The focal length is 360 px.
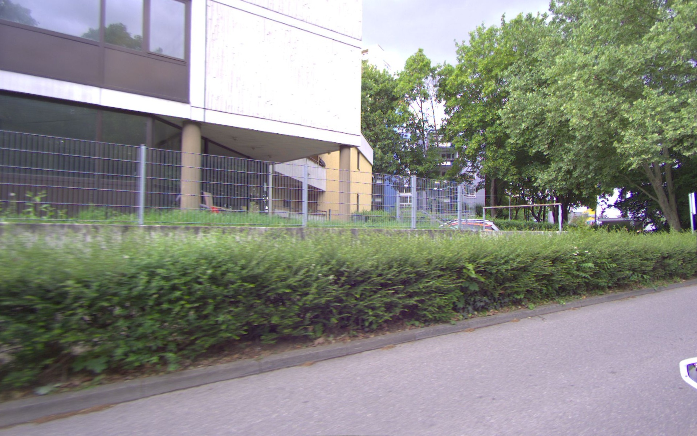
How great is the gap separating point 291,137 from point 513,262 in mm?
6499

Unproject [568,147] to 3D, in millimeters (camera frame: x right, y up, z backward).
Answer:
(14315, 4625, -23514)

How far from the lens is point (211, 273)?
3.42 metres

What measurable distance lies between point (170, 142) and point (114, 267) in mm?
8581

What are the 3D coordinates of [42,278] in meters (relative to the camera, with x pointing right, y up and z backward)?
(-2.44, -0.44, -2.82)

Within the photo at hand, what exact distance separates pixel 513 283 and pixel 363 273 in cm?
299

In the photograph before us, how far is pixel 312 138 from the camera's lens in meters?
9.78

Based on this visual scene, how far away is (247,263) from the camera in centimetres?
374

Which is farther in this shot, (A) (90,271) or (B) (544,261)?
(B) (544,261)

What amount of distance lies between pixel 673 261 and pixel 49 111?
50.3ft

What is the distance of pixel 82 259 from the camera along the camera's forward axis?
302 centimetres

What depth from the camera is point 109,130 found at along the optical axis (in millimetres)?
9325

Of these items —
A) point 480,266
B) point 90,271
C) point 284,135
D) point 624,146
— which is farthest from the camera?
point 624,146

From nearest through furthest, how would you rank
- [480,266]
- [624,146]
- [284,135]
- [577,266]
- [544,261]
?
[480,266]
[544,261]
[577,266]
[284,135]
[624,146]

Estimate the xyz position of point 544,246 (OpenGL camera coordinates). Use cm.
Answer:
(342, -43, -631)

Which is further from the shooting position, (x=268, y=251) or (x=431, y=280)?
(x=431, y=280)

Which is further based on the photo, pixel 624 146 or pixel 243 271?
pixel 624 146

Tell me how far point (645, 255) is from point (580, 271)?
3213 mm

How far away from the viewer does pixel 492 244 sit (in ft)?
17.9

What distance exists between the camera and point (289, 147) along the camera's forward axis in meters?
11.0

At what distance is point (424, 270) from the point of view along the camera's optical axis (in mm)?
4831

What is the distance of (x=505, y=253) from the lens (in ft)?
18.7

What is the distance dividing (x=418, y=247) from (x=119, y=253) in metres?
3.44
